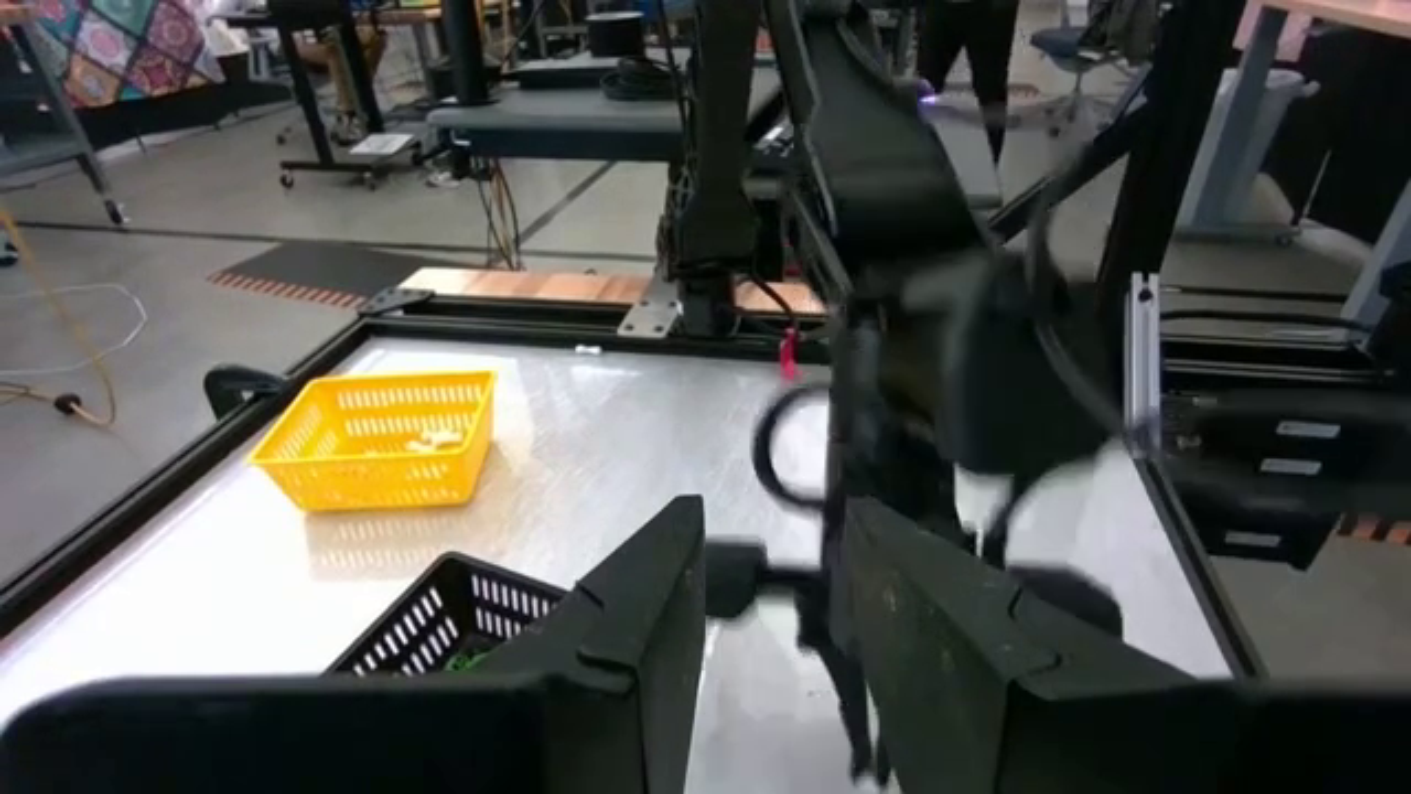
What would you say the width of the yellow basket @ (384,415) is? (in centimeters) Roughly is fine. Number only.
16
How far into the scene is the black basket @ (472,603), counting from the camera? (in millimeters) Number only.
414
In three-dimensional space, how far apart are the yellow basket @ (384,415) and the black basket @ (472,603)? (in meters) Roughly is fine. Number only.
0.24
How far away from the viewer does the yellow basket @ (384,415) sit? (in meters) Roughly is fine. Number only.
0.59
